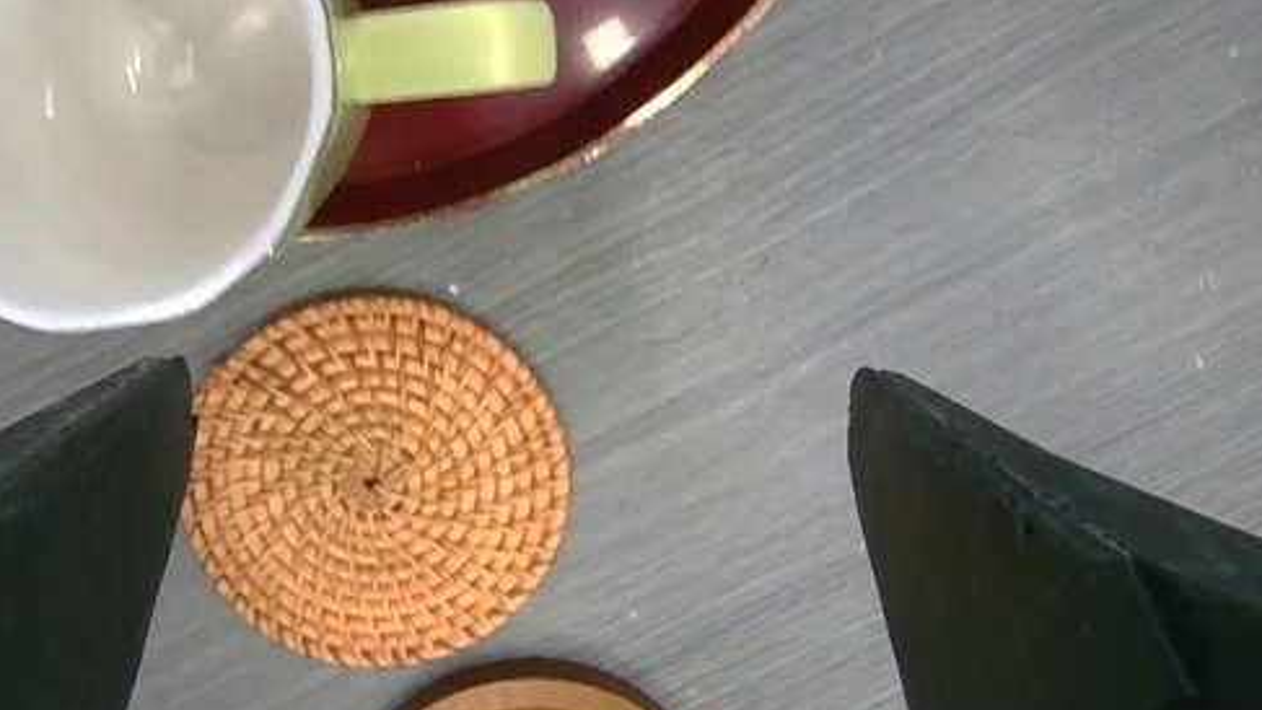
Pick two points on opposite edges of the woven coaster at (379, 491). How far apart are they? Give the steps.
Actual span ≈ 10.6 cm
Edges: (358, 663), (402, 298)
Span in pixels = √((402 − 358)² + (663 − 298)²) = 368 px
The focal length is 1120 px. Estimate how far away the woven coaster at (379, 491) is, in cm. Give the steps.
Depth = focal length × actual span ÷ span in pixels = 1120 × 10.6 ÷ 368 = 32.3 cm
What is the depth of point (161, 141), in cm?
27.6
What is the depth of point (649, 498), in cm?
31.7
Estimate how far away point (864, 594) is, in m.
0.323
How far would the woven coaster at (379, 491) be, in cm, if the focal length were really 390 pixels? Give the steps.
Depth = focal length × actual span ÷ span in pixels = 390 × 10.6 ÷ 368 = 11.2 cm
